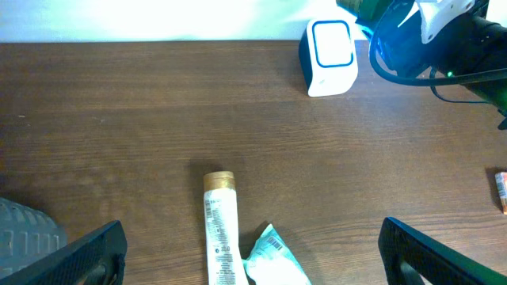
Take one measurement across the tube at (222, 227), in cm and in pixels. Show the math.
Real size ≈ 4.7 cm
Edges: (206, 229), (237, 227)
Apparent size = √((237 − 206)² + (229 − 227)²) = 31 px
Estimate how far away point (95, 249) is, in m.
0.079
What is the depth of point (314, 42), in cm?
45.6
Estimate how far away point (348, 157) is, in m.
0.473
